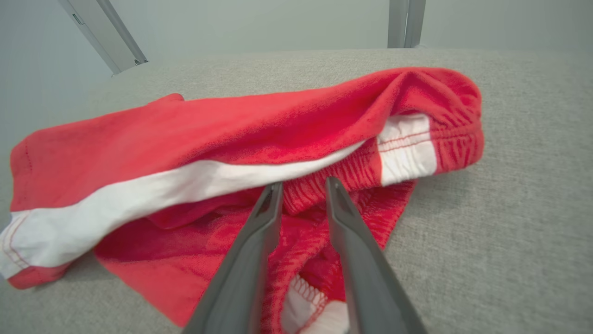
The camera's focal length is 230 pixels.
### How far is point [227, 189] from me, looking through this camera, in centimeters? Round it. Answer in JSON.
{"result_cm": 10}

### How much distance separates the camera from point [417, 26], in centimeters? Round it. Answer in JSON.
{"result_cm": 50}

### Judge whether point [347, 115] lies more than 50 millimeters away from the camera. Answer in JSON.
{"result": true}

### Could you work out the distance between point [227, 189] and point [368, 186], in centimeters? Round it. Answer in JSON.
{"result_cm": 6}

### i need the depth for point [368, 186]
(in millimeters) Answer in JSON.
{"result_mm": 100}

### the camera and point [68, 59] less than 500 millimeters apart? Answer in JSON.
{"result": false}

